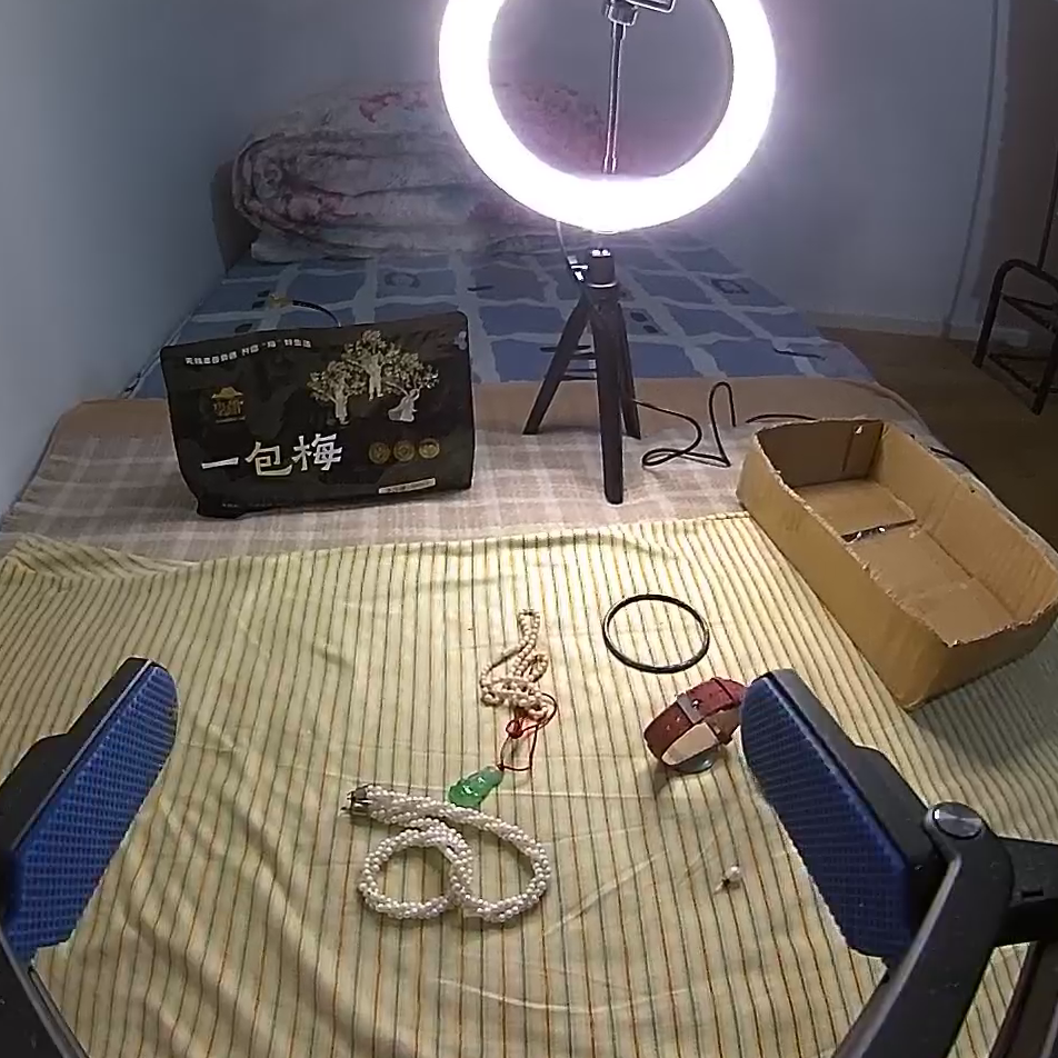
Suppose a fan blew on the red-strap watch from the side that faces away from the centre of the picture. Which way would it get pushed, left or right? Left
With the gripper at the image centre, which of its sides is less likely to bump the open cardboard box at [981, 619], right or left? Left
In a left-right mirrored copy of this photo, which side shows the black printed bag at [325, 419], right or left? Right
